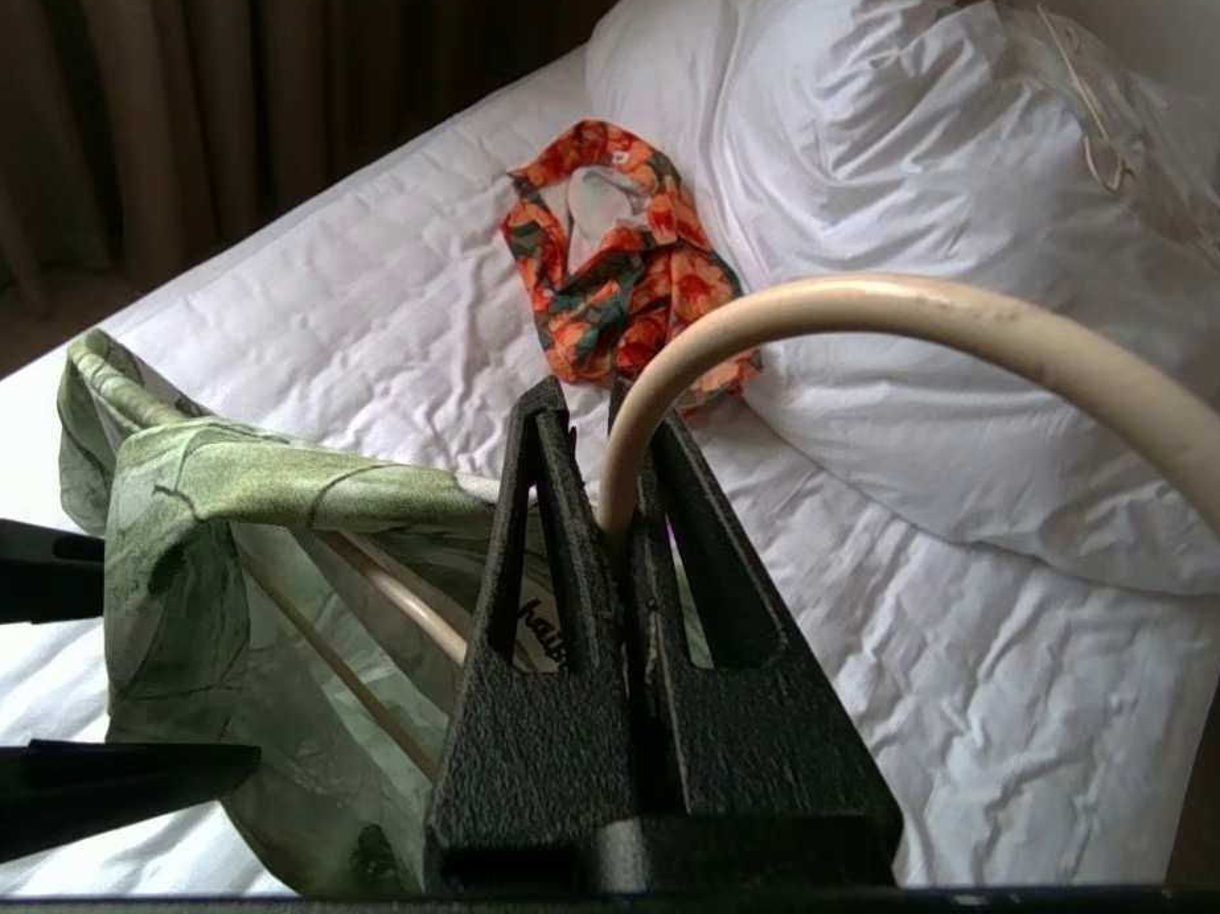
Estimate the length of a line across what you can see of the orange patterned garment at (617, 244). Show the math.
Physical size ≈ 22.1 cm
Endpoints: (529, 291), (693, 205)
Size in the image = √((693 - 529)² + (291 - 205)²) = 185 px
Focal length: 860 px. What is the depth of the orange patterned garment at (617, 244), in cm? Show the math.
Distance from the camera = focal length · physical size / size in the image = 860 · 22.1 / 185 = 102.7 cm
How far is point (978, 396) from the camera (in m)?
0.868
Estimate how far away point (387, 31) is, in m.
1.827
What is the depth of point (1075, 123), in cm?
87.1
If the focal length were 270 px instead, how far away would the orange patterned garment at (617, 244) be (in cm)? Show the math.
Distance from the camera = focal length · physical size / size in the image = 270 · 22.1 / 185 = 32.3 cm
